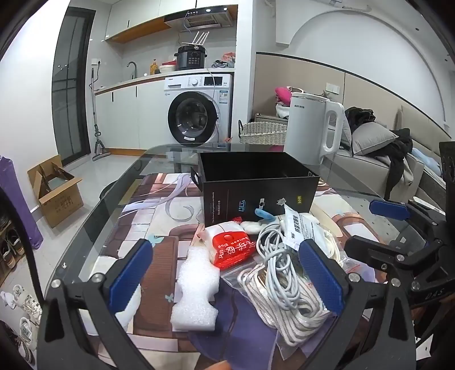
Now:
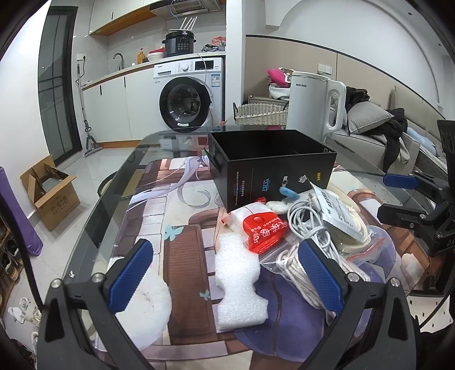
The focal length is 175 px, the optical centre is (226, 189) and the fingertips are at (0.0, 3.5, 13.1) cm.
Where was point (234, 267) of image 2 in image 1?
[195, 277]
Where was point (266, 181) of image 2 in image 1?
[242, 202]
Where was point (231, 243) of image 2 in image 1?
[197, 256]
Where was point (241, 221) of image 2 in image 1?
[211, 237]
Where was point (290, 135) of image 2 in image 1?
[275, 158]
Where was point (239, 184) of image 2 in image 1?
[215, 203]
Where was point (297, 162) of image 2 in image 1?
[276, 186]
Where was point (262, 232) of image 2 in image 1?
[227, 249]
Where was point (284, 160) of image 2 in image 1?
[262, 183]
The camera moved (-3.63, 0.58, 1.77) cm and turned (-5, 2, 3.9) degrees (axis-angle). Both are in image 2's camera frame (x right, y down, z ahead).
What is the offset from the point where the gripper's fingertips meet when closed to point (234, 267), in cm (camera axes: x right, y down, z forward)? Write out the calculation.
In image 1: (195, 277)
Lens distortion: too large to triangulate
Estimated depth ≈ 13.6 cm
Right of the camera ≈ 0.7 cm
Down from the camera ≈ 6.6 cm
From the fingertips = (right, down, depth) − fingertips = (0.7, 6.6, 13.6) − (0.0, 3.5, 13.1) = (0.7, 3.1, 0.5) cm
Between the fingers? no
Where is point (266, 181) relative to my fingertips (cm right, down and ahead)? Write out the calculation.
In image 1: (242, 202)
Lens distortion: small
Without the rotation = (242, 202) rotated by (5, -2, -3.9) degrees = (236, 186)
Disparity in x = 236 − 266 = -30 px
Pixels from centre = 236 − 226 = 10 px
Depth = (focal length × move right − pixels from centre × move ahead) ÷ disparity = (175 × (-3.63) − 10 × 1.77) ÷ (-30) = (-635.25 − 17.7) ÷ (-30) = -652.95 ÷ (-30) = 21.8 cm
Right of the camera = (x − centre x) × depth ÷ focal length = (266 − 226) × 21.8 ÷ 175 = 5.0 cm
Down from the camera = (y − centre y) × depth ÷ focal length = (181 − 189) × 21.8 ÷ 175 = -1.0 cm
From the fingertips = (right, down, depth) − fingertips = (5.0, -1.0, 21.8) − (0.0, 3.5, 13.1) = (5.0, -4.5, 8.7) cm
Between the fingers? no
